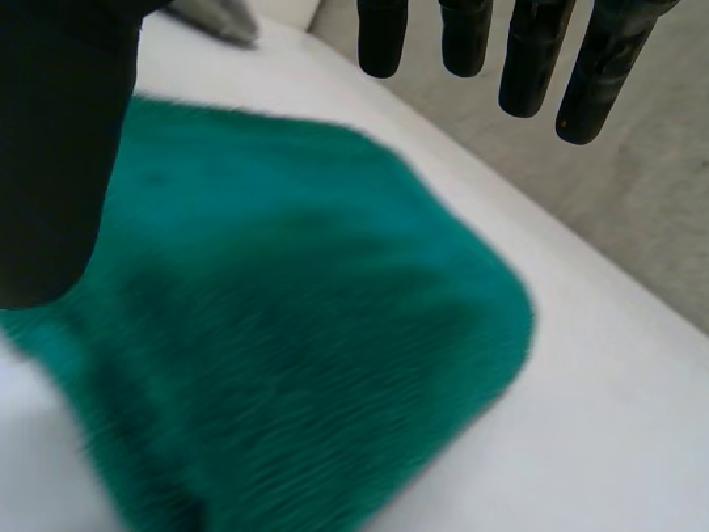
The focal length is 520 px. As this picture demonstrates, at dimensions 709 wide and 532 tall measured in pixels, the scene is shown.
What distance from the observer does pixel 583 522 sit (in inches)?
8.37

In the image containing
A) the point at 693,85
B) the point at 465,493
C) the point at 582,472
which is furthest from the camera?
the point at 693,85

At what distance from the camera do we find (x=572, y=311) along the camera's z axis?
0.41m

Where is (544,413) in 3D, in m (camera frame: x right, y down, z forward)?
(0.098, 0.076, 0.265)

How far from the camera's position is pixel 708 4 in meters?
0.56

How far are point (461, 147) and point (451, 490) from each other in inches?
25.52

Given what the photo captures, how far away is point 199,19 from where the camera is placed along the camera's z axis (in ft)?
1.68

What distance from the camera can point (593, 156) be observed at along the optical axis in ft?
2.15

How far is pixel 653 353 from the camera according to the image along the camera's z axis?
429mm

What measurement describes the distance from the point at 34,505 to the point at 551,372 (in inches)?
10.38

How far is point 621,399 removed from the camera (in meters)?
0.32

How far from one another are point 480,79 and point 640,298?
38.1 centimetres

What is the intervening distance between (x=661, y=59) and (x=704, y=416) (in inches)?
17.07

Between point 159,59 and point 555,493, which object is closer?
point 555,493

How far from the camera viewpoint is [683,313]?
1.977 feet

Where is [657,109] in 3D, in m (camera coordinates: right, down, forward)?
(0.362, -0.187, 0.604)

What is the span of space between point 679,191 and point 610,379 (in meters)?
0.37

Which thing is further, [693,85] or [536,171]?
[536,171]

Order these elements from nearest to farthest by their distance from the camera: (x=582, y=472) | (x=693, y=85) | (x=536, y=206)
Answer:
1. (x=582, y=472)
2. (x=693, y=85)
3. (x=536, y=206)

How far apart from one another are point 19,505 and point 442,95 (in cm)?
76.7

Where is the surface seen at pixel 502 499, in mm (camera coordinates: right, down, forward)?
(58, 91, 200)

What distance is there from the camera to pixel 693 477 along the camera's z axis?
0.29 m

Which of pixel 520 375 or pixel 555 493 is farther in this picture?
pixel 520 375
